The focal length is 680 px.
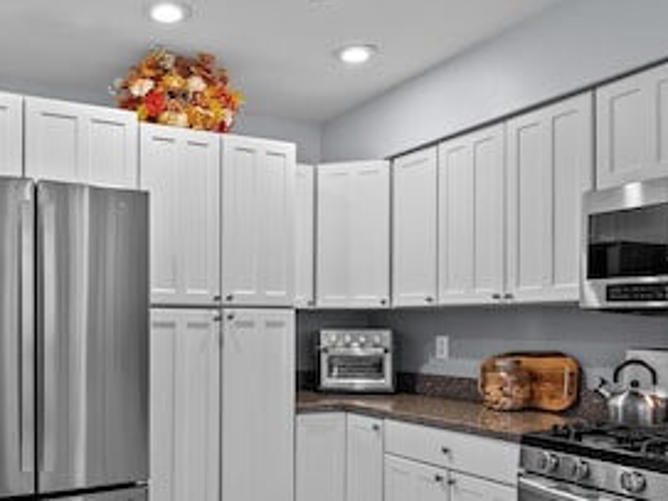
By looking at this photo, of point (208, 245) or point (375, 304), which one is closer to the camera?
point (208, 245)

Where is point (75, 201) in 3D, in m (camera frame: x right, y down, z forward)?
(-0.94, -0.18, 2.36)

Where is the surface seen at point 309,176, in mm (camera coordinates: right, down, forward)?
(-159, -371, 3634)

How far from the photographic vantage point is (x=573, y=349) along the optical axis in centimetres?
314

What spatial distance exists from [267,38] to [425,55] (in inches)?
30.8

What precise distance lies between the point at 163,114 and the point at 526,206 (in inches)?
62.7

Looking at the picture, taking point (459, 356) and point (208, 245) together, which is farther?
point (459, 356)

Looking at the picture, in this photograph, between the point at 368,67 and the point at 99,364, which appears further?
the point at 368,67

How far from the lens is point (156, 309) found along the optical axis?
2789mm

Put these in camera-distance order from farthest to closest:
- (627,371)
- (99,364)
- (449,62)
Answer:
(449,62) → (627,371) → (99,364)

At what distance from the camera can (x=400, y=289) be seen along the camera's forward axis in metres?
3.54

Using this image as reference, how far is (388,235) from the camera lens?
364cm

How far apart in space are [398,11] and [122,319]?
1.67m

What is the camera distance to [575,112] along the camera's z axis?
2.87 m

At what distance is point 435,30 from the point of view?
317cm

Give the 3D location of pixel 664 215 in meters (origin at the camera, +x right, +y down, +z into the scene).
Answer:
(1.05, -0.09, 2.47)

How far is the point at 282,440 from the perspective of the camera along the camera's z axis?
10.1 feet

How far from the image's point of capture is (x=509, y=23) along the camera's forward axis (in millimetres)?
3148

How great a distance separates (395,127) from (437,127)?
0.34 m

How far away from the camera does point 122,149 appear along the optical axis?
9.04 ft

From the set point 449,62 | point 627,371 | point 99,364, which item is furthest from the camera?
point 449,62

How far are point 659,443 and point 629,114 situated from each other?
3.86 ft

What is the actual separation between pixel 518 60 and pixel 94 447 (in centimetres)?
236
